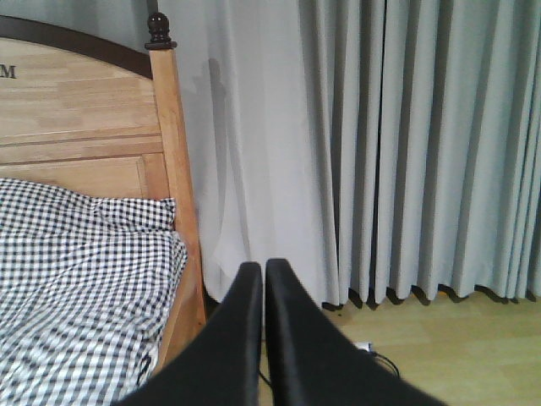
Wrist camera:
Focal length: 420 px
[request] Do you think point [445, 122] or point [90, 334] is closer to the camera?
[reply] point [90, 334]
[request] What's the distance from my viewpoint to point [68, 112]?
[reply] 1.22 m
[request] If you stretched a string from point [385, 244] straight to point [385, 319], how long would it be?
[reply] 0.30 m
[request] Length of the straight line joining point [255, 244] and point [68, 112]?
[reply] 0.70 m
[request] What's the length of the vector from point [445, 122] to point [90, 334]?
[reply] 1.27 m
[request] closer to camera: point [504, 384] or point [385, 319]?
[reply] point [504, 384]
[request] Looking at this photo, what's the depth of point [255, 244]?
[reply] 1.39 m
[request] How far is point [385, 244] from where the picture was taken?
[reply] 1.59 m
